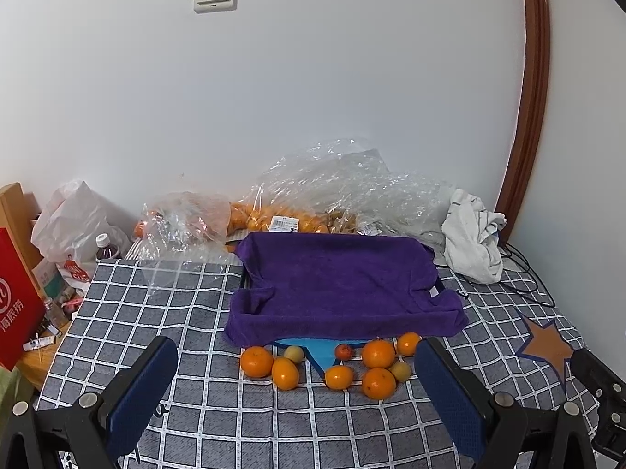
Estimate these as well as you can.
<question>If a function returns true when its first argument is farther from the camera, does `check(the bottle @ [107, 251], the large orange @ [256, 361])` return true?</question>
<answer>yes</answer>
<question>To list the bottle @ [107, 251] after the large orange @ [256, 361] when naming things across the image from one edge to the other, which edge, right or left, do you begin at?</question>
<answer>right</answer>
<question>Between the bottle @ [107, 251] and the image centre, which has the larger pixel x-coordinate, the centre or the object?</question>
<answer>the centre</answer>
